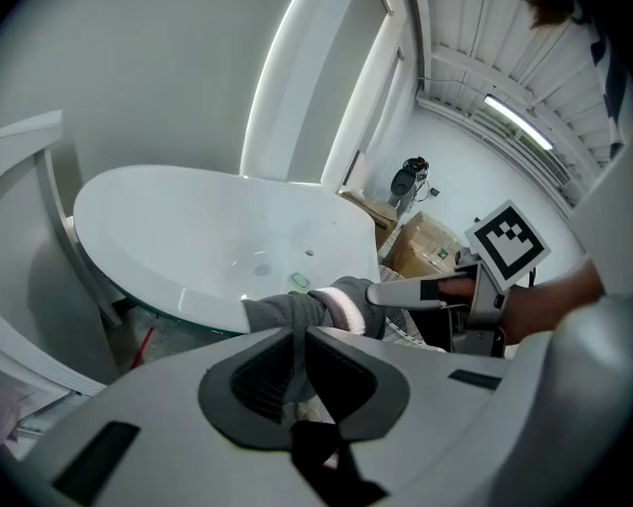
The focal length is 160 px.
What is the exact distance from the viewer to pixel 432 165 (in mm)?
2765

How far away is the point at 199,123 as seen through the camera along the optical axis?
48.4 cm

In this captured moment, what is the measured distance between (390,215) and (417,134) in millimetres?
2948

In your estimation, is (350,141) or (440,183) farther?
(440,183)

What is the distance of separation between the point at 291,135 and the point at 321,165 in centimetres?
78.4

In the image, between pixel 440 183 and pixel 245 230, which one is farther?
pixel 440 183

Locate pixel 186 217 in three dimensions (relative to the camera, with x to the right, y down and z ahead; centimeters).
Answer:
(-44.3, -12.1, 45.1)

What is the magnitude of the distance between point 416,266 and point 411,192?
5.420 ft

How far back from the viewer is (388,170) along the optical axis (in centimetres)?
318.2

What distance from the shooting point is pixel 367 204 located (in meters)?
1.243

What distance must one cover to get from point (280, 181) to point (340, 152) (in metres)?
0.901

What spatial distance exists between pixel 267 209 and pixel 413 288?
85.8cm

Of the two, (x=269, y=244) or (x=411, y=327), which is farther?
(x=269, y=244)

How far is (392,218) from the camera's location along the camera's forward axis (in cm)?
120.9

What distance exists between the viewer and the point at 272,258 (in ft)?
3.034

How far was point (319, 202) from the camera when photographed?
117.6 centimetres

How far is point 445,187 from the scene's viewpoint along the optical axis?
9.131 ft

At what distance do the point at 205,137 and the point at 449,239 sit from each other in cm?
154.0

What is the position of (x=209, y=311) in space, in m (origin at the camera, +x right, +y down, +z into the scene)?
(-0.077, 0.043, 0.100)

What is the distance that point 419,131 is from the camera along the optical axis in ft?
8.527

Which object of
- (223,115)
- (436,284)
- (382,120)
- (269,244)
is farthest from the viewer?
(382,120)

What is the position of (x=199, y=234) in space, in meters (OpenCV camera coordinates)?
(-0.442, -0.072, 0.525)

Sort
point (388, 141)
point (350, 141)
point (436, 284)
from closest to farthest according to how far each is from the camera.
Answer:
point (436, 284) < point (350, 141) < point (388, 141)
